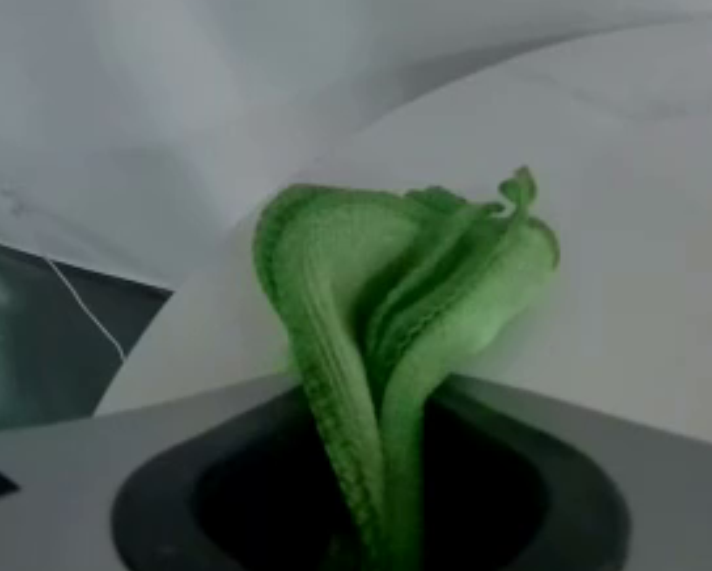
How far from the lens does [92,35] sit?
0.40 metres

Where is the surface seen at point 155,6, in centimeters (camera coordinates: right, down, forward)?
(-23.3, -29.4, 34.5)

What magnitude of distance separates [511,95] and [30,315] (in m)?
1.87

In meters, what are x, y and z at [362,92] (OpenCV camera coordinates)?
(0.005, -0.201, 0.384)

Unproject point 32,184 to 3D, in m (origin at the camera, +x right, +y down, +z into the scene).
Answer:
(-0.824, -0.205, 0.841)

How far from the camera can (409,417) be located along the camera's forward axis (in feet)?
0.31

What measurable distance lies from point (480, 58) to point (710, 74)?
0.672 ft

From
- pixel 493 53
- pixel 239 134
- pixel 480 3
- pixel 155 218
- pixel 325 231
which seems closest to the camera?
pixel 325 231

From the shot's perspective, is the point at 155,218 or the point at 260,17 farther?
the point at 155,218

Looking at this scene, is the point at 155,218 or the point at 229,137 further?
the point at 155,218

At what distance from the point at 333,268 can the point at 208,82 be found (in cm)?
44.2

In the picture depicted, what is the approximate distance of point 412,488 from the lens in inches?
3.79

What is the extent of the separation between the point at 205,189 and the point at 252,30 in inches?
12.94

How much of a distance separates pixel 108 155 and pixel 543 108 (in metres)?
0.71

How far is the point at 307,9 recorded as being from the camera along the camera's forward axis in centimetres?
31.4

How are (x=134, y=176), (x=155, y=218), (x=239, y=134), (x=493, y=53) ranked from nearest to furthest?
(x=493, y=53)
(x=239, y=134)
(x=134, y=176)
(x=155, y=218)

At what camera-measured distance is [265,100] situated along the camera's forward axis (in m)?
0.43

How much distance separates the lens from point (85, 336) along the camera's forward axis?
1309mm

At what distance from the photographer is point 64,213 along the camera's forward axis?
91.7 cm

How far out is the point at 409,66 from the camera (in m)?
0.34

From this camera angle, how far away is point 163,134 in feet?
1.75

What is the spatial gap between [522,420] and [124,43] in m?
0.56

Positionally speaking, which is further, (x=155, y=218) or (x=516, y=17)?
(x=155, y=218)
